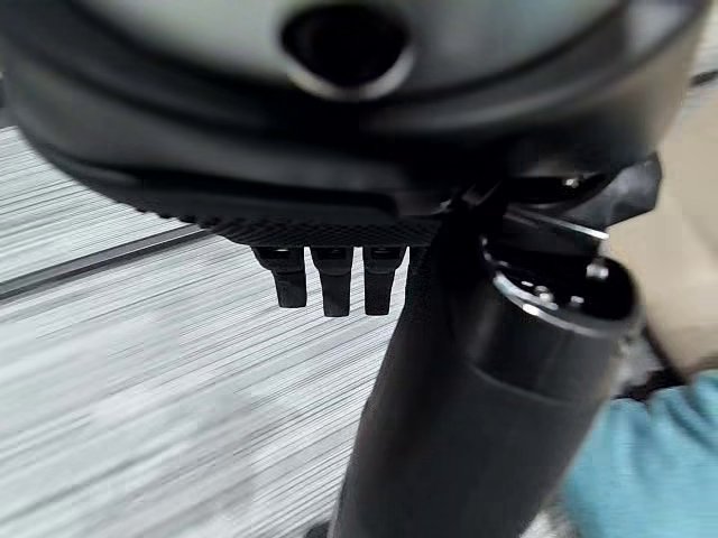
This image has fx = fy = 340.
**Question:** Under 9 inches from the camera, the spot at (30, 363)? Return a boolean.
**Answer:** false

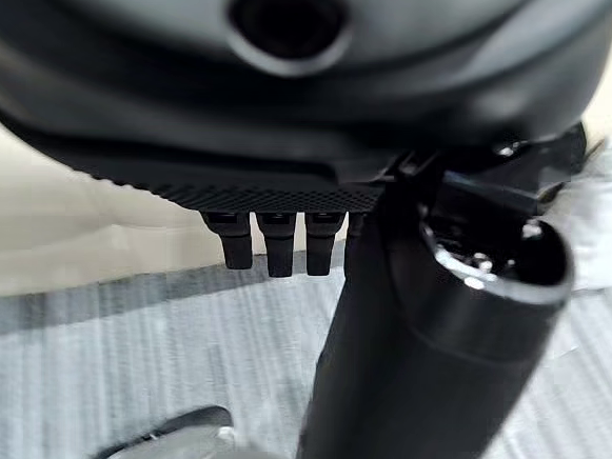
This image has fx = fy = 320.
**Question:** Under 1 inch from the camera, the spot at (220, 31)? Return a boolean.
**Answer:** false

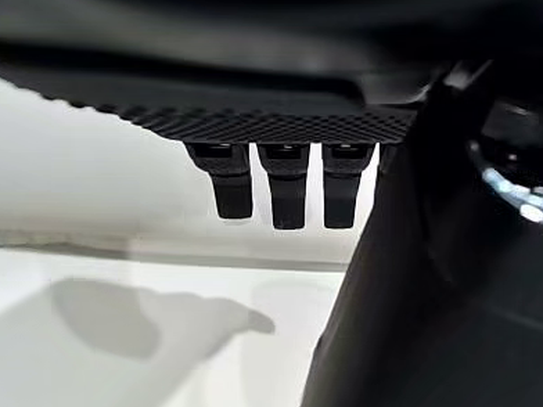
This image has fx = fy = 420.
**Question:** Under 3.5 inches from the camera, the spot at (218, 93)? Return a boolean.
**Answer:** true

